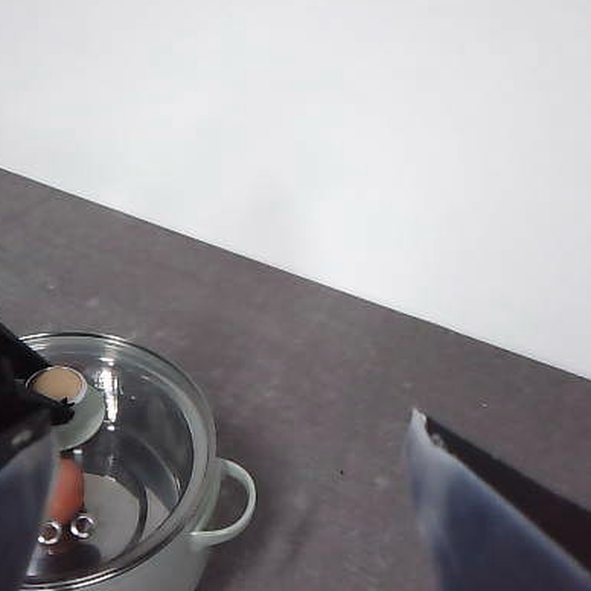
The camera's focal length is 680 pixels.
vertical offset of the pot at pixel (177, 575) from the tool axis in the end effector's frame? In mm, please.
296 millimeters down
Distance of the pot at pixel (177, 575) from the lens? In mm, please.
approx. 497 millimeters
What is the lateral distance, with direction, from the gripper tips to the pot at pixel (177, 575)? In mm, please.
39 millimeters left
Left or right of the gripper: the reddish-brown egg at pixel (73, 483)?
left
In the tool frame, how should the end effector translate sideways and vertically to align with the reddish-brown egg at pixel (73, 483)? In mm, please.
120 millimeters left, 251 millimeters down
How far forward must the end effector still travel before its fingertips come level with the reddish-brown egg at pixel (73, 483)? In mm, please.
approx. 322 millimeters
